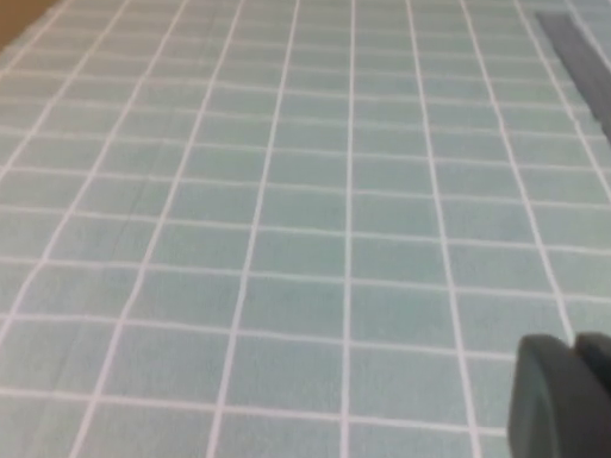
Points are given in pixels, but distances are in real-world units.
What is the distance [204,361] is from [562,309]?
16.6 centimetres

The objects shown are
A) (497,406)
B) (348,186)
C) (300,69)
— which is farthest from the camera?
(300,69)

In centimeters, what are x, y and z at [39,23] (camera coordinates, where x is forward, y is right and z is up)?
(59.1, -21.6, 16.7)

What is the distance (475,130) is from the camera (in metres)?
0.472

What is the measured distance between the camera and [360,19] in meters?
0.630

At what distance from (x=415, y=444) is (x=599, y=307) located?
125 millimetres

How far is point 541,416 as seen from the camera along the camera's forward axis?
0.316 ft

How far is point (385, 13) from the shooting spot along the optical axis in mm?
644

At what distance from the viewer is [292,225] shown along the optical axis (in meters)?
0.377

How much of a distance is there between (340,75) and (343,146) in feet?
0.352

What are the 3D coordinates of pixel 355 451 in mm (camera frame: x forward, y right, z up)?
(264, 18, -82)

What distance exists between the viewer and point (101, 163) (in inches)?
16.55

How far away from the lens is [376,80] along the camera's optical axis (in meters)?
0.529

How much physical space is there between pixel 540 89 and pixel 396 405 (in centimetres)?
32.6

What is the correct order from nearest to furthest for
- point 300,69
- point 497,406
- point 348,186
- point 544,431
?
point 544,431
point 497,406
point 348,186
point 300,69

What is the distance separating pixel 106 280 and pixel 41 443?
92 millimetres

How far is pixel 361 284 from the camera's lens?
0.340 meters

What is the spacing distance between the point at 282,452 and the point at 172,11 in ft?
1.532

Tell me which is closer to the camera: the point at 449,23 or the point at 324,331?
the point at 324,331

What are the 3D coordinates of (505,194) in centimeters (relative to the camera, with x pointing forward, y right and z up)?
(41.1, 11.3, 1.9)

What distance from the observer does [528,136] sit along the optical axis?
0.468 metres

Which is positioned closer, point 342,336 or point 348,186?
point 342,336
